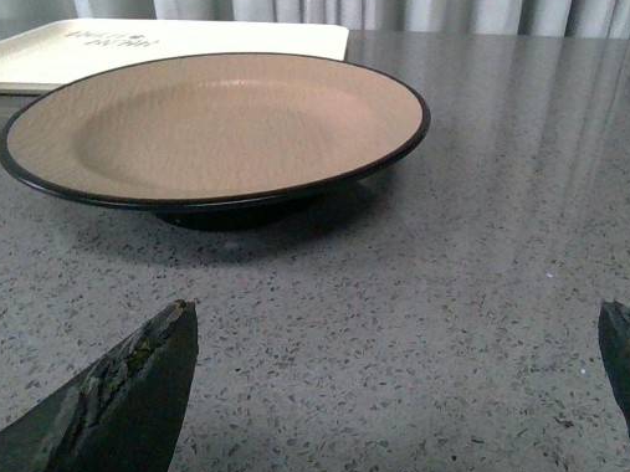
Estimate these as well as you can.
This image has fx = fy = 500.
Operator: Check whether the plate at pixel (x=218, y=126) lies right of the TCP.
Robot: Nope
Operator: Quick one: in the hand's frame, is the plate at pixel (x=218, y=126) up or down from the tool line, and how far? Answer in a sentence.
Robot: In gripper coordinates, the vertical correction needed to align with the plate at pixel (x=218, y=126) is 4.7 centimetres down.
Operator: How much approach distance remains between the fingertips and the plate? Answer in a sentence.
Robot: Only counting the approach direction, the plate is forward of the fingertip plane by 22.7 centimetres.
